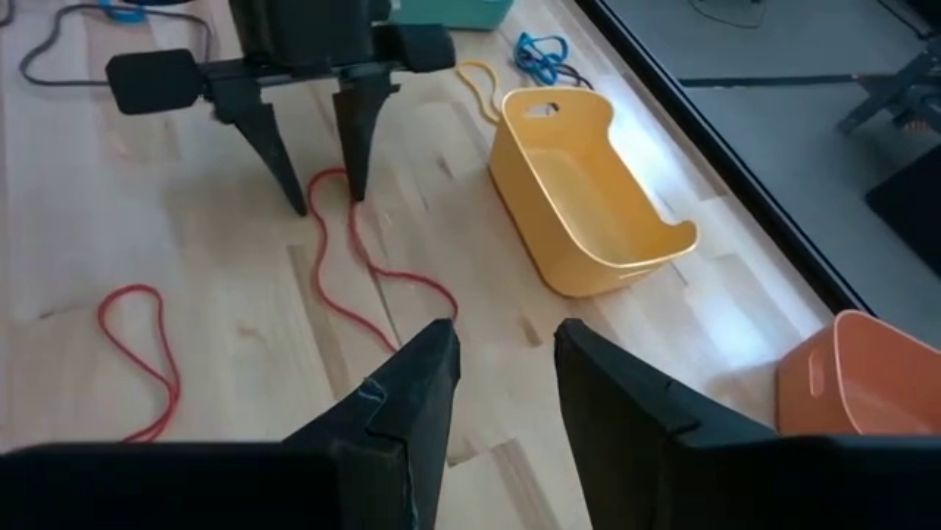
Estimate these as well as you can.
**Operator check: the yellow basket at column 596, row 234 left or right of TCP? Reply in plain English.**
Right, that's it.

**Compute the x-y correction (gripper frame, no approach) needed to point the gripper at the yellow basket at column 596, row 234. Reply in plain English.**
In the tool frame, pointing the fingers straight at the yellow basket at column 596, row 234 calls for a shift of 0.087 m right and 0.055 m down.

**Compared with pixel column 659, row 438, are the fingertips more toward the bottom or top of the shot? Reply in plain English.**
The fingertips are nearer the top of the shot than pixel column 659, row 438.

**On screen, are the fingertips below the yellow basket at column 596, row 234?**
Yes.

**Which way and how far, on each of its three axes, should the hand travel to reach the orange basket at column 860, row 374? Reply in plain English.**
The orange basket at column 860, row 374 is 0.277 m right, 0.144 m down and 0.200 m forward.

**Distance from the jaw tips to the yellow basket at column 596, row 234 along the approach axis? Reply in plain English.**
The yellow basket at column 596, row 234 is 0.257 m ahead.

